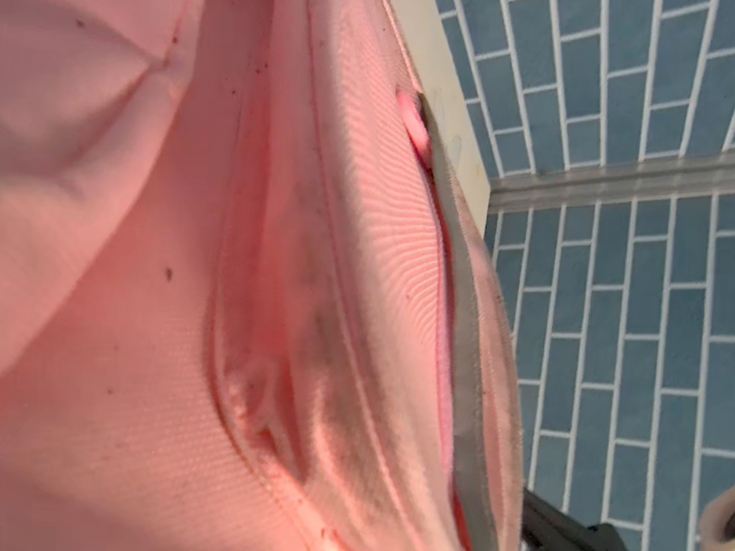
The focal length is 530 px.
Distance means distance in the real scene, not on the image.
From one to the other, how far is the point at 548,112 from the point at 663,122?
12.8 centimetres

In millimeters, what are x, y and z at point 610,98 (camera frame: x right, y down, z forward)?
(262, -175, 711)

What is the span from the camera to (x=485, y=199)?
81.1cm

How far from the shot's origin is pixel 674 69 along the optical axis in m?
0.669

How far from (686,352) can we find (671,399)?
0.057 metres

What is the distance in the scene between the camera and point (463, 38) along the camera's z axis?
0.654m

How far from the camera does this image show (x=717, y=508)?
0.772ft

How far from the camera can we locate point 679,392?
70.7cm

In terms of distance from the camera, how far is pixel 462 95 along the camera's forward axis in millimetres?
667

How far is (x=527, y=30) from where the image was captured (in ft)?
2.094

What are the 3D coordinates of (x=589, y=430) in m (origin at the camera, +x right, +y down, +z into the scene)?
(0.277, 0.191, 0.719)

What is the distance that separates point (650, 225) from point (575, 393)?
0.229 metres

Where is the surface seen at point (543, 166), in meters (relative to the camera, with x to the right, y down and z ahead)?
(0.232, -0.130, 0.838)

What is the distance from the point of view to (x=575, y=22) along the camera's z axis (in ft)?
2.057

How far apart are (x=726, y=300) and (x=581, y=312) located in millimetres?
148

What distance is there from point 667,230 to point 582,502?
1.133 feet

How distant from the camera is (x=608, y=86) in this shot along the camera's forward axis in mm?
700
